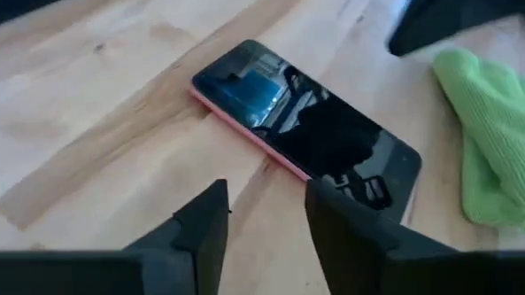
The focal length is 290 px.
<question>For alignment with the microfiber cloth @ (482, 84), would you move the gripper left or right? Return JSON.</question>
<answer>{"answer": "right"}</answer>
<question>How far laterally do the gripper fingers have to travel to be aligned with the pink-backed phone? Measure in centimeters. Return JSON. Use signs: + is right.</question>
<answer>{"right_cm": -4}</answer>
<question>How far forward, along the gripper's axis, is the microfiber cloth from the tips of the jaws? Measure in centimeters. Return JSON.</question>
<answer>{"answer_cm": 13}</answer>
